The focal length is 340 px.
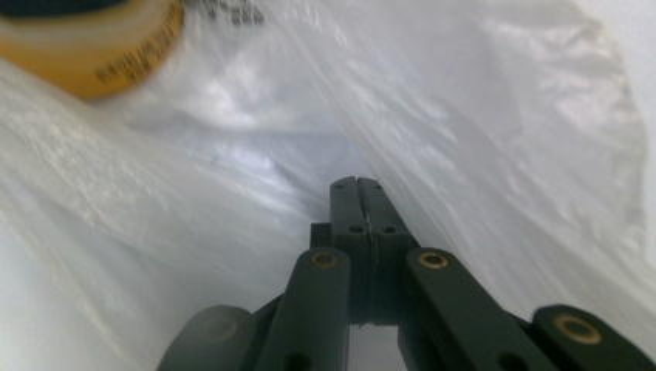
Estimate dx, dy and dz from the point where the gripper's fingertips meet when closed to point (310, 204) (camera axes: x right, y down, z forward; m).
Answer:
(-0.016, 0.002, 0.027)

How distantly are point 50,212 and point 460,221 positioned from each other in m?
0.160

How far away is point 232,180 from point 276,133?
2.7cm

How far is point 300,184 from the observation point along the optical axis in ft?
0.463

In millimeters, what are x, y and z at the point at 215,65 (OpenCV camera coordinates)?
(-48, -51, 144)

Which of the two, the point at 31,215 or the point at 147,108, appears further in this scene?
the point at 147,108

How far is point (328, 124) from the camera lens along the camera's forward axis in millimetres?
148

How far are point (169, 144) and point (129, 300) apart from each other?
0.203 feet

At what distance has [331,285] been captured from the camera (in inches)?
2.49

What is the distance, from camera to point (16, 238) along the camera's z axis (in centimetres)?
11.0

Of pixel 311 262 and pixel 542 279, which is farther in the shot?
pixel 542 279

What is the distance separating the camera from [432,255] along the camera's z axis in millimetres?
73

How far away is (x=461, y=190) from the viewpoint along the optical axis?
6.03 inches

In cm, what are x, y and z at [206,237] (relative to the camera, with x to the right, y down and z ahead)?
(-4.5, 2.0, 12.6)

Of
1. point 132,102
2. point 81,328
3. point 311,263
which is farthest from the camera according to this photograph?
point 132,102

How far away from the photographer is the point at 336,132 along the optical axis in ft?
0.488

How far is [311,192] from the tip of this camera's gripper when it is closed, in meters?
0.032

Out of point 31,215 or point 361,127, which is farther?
point 361,127

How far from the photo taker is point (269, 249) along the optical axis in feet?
0.435

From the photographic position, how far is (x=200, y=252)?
0.124 metres

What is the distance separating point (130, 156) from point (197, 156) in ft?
0.079

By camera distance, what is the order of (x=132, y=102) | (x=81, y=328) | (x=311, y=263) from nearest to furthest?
(x=311, y=263) < (x=81, y=328) < (x=132, y=102)

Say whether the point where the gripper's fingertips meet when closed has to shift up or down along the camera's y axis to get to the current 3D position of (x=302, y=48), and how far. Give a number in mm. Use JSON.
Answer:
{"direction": "up", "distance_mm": 68}

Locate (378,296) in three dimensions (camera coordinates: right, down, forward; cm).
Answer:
(1.2, 2.6, 7.9)

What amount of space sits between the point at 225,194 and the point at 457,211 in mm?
101

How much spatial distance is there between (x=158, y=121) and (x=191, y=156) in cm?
1.9

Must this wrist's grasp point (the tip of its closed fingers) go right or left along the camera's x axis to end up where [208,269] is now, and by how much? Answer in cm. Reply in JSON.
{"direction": "left", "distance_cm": 5.3}
